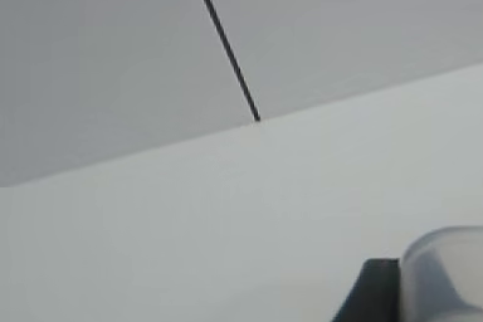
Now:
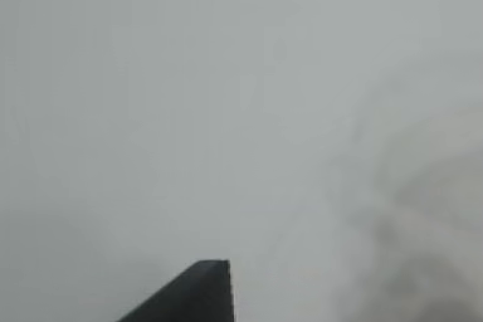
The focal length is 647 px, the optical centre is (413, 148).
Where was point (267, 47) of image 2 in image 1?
[272, 304]
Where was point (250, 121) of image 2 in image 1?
out of view
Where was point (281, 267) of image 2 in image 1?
out of view
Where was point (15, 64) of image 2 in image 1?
out of view
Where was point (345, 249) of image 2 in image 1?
out of view
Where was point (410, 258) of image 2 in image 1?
out of view
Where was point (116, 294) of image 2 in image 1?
out of view
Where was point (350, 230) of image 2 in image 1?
out of view
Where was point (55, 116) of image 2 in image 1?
out of view
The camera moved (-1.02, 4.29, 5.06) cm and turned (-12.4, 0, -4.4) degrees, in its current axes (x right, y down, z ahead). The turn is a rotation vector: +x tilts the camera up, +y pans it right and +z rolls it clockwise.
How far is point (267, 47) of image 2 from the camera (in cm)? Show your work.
Match in image 1: (272, 304)
Lens distortion: small
Corrected for the turn = (272, 304) rotated by (12.4, 0, 4.4) degrees = (270, 150)
Disparity in y = 150 - 47 = 103 px
Pixels from centre = 150 - 148 = 2 px
Depth = (focal length · move down - pixels from centre · move ahead) / disparity = (647 · 4.29 - 2 · 5.06) / 103 = (2775.63 - 10.12) / 103 = 2765.51 / 103 = 26.8 cm
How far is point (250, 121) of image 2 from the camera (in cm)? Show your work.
Match in image 1: out of view, so can't triangulate
Depth by eye ≈ 23.8 cm
